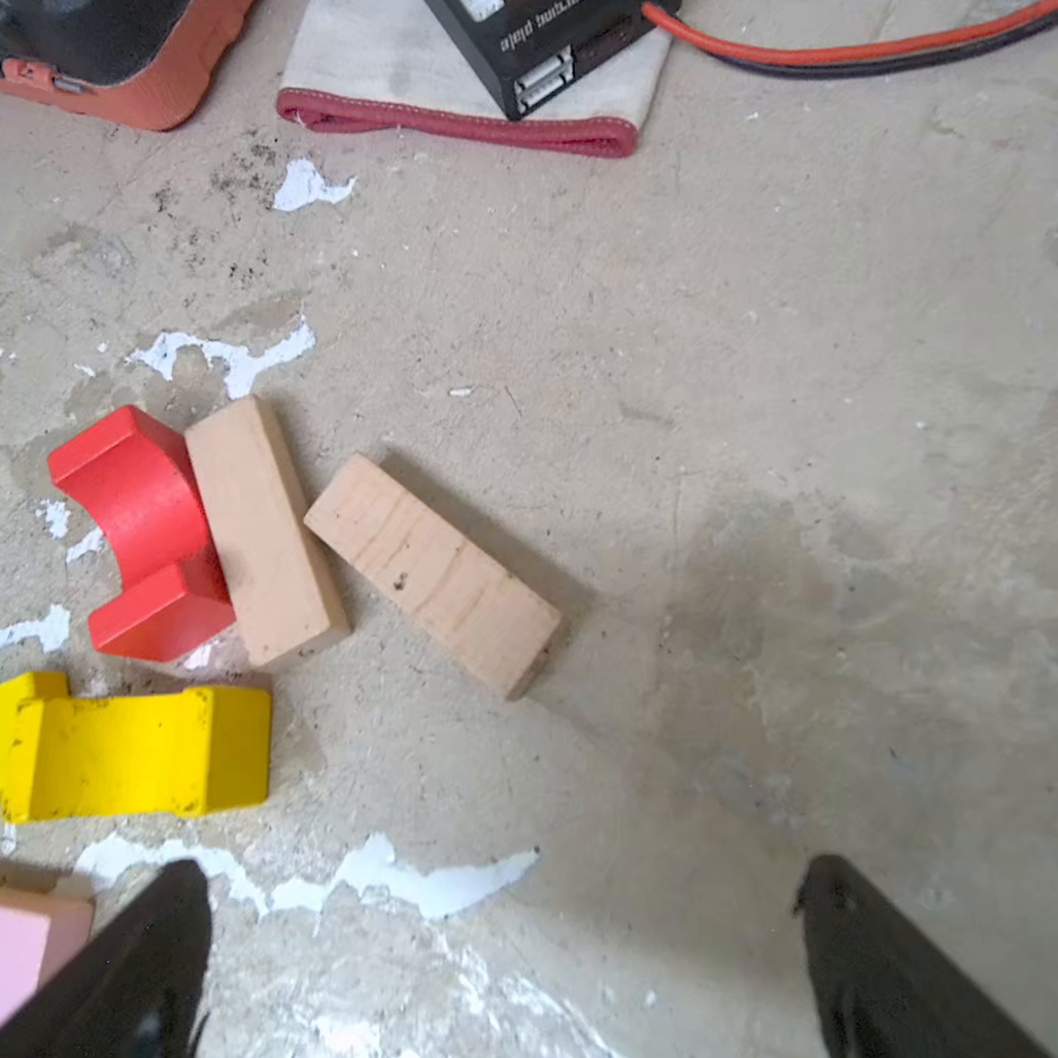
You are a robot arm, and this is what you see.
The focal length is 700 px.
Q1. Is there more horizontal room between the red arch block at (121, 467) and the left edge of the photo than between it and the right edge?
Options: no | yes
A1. no

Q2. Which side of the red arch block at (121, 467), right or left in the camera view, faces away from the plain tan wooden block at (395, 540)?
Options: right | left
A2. left

